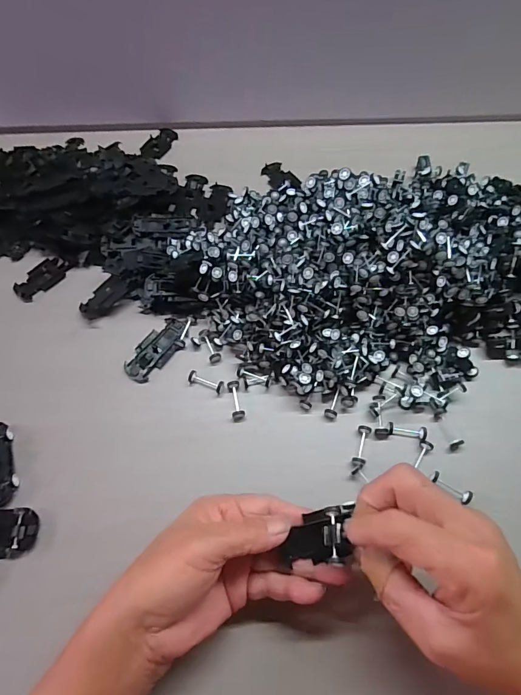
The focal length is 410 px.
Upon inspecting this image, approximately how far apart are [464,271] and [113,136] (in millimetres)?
408

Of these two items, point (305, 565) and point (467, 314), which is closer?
point (305, 565)

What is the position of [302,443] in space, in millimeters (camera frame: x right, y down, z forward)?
(34, 78, 333)

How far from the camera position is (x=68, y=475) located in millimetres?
320

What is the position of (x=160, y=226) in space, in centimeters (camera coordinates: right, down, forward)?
(-10.2, -12.3, 41.6)

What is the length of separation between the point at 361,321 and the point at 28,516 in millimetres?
302

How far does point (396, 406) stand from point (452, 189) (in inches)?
8.97

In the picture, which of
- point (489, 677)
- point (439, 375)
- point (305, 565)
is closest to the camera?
point (489, 677)

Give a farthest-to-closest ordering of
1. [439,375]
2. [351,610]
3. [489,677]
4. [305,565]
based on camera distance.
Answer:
1. [439,375]
2. [351,610]
3. [305,565]
4. [489,677]

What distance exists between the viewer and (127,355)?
0.359m

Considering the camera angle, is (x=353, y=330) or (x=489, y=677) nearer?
(x=489, y=677)

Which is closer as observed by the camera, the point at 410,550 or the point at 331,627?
the point at 410,550

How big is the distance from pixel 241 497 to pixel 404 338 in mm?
194

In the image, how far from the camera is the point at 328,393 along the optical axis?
346 mm

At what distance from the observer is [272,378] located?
1.152ft

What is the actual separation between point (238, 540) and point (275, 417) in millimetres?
121

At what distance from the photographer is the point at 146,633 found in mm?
224

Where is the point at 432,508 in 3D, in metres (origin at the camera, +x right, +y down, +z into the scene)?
(0.090, 0.084, 0.212)

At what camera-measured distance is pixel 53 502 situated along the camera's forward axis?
0.311m

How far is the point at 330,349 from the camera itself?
0.339 meters

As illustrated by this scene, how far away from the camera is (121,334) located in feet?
1.219

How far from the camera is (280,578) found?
0.255 metres

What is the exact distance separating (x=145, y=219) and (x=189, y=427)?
0.218 meters
